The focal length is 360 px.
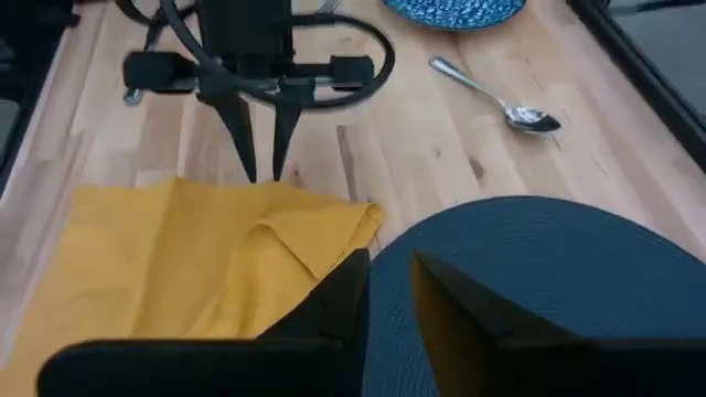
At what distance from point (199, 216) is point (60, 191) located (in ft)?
0.546

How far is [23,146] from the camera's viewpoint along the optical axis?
0.408 meters

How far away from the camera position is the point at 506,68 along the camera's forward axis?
0.443m

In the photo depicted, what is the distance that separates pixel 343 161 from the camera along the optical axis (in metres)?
0.379

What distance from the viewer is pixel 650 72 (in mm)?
415

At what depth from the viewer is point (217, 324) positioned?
0.284 m

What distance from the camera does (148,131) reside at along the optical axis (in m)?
0.412

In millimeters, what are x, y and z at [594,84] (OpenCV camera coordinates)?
(289, -141, 425)

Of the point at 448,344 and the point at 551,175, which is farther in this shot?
the point at 551,175

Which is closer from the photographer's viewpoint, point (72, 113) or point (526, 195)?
point (526, 195)

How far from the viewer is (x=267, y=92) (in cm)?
26.2

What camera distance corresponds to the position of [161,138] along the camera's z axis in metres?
0.406

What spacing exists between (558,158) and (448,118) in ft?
0.405

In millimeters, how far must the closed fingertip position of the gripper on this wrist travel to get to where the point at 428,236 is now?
228

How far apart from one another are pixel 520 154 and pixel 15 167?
554 mm

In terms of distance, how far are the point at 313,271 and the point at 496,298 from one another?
0.233 metres

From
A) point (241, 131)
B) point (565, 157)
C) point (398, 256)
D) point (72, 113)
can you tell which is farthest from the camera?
point (72, 113)

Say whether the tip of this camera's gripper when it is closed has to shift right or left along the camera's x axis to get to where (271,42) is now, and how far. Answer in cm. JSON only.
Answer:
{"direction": "left", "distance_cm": 6.8}

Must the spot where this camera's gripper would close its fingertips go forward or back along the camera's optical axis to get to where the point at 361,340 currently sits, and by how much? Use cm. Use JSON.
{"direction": "back", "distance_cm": 3.6}

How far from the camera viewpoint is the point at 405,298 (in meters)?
0.302

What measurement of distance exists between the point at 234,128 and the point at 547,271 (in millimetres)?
291

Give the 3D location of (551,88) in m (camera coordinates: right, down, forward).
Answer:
(0.235, -0.135, 0.423)

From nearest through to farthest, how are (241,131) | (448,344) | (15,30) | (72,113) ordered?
(448,344) → (241,131) → (72,113) → (15,30)

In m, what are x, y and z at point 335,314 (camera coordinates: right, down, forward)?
(-0.004, 0.021, 0.064)

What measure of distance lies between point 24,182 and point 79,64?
19.3 cm

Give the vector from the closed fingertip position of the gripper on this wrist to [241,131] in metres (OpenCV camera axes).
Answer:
(-0.102, -0.074, 0.173)

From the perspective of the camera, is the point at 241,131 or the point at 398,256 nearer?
the point at 241,131
